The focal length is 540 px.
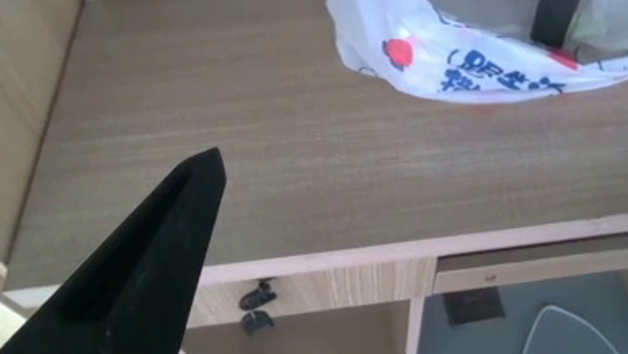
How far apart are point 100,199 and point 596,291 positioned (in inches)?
39.24

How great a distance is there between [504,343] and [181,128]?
82.1cm

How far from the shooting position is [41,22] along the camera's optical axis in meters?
0.499

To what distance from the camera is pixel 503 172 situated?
0.411 meters

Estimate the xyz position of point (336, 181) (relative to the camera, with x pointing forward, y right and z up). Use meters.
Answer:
(0.423, 0.020, -0.005)

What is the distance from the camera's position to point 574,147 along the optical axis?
418mm

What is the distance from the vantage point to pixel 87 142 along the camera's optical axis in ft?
1.543

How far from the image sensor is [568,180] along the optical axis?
400 mm

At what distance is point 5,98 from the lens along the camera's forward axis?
1.435ft

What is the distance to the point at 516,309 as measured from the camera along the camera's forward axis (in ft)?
3.442

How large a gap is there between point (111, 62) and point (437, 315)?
0.799m

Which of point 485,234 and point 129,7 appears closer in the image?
point 485,234

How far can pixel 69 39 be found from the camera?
54.4 cm

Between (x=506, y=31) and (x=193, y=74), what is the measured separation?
0.299m

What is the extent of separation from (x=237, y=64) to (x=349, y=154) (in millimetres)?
150

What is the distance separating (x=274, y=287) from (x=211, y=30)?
26.0cm

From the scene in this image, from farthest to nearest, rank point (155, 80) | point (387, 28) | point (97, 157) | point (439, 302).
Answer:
point (439, 302)
point (155, 80)
point (97, 157)
point (387, 28)

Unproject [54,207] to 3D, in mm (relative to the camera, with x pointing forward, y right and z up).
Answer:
(436, -196, -25)

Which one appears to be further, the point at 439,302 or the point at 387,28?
the point at 439,302

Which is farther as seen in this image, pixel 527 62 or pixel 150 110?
pixel 150 110

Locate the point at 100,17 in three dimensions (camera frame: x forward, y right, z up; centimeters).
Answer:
(56.4, -20.9, 15.9)

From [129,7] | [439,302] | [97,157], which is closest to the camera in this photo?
[97,157]

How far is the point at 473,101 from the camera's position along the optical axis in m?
0.435
